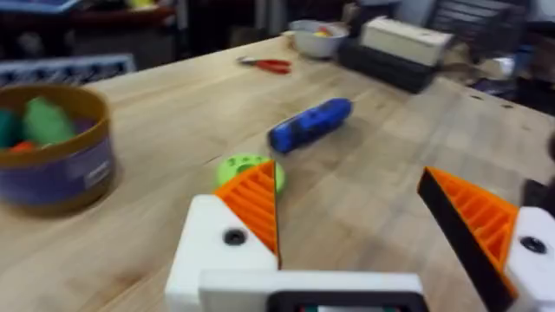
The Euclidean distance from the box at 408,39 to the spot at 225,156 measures 57 cm.
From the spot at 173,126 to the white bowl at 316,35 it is 48 cm.
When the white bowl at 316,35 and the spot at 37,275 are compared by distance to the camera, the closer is the spot at 37,275.
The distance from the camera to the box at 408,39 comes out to 77 cm.
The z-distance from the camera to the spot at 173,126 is 51 cm.
